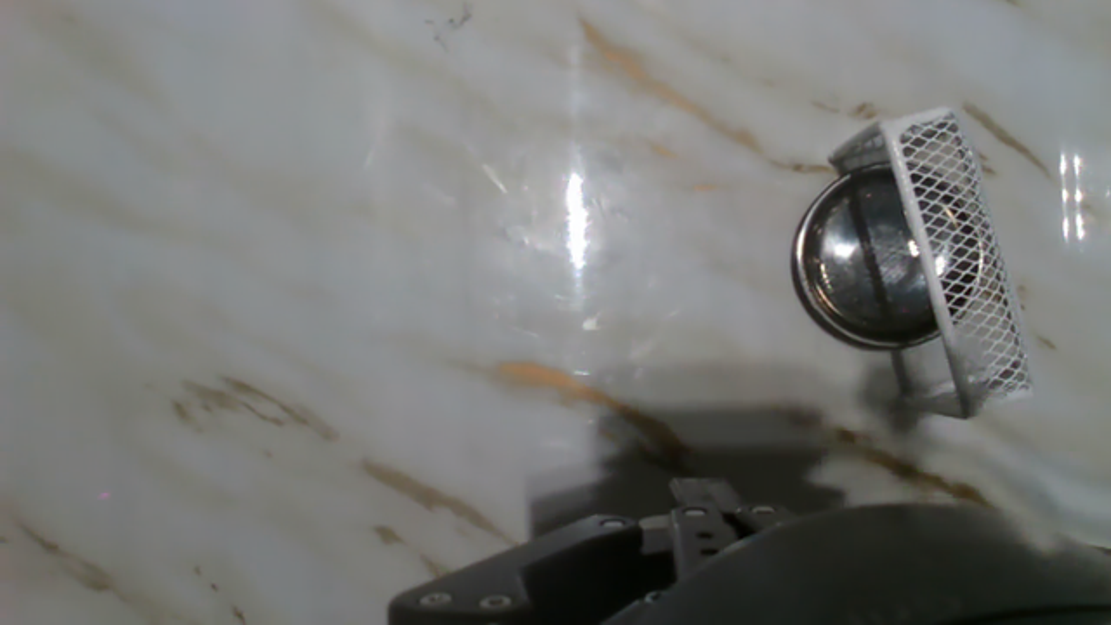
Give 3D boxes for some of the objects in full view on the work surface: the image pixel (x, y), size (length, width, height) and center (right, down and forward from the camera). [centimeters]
white wire mesh basket: [938, 174]; [11.5, 3.6, 6.6]; [14.9, -1.9, 31.1] cm

